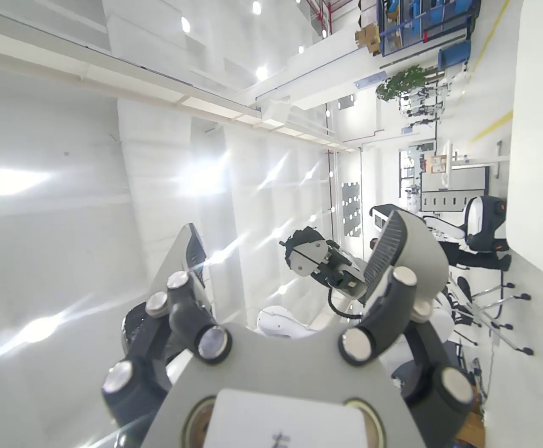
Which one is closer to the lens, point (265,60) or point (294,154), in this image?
point (265,60)

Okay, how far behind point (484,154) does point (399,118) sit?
3.59 meters

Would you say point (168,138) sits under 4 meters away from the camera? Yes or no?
yes

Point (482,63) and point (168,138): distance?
4.75 meters

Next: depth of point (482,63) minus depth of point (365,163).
-4.52 meters

